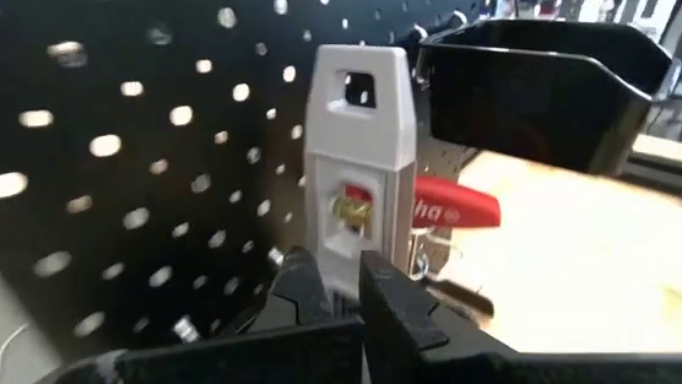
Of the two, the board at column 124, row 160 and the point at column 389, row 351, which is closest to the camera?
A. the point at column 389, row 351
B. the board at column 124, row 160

A

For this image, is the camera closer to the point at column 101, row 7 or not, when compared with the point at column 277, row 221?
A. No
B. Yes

B

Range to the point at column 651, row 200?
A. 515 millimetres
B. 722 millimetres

A

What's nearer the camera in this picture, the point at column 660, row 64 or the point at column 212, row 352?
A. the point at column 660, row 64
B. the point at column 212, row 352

B

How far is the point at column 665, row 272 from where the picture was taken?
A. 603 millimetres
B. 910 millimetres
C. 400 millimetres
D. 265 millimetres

C

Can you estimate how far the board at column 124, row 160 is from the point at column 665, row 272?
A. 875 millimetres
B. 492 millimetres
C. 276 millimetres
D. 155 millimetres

B

